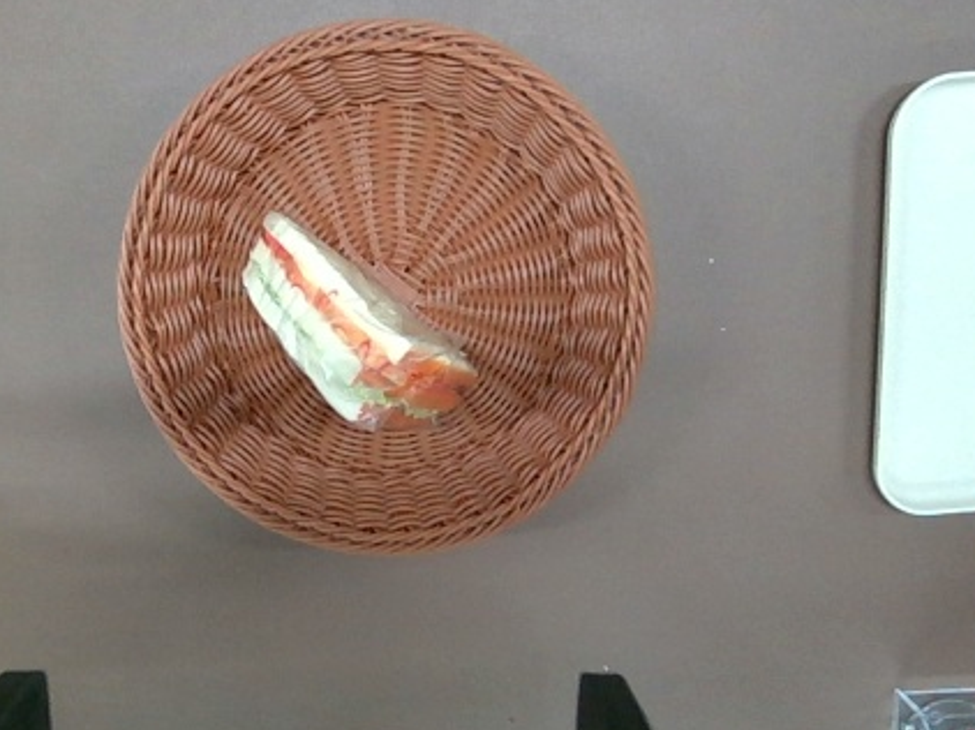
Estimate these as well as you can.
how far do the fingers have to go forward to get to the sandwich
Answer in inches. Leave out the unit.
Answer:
11.3
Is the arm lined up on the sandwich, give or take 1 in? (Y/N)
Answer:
N
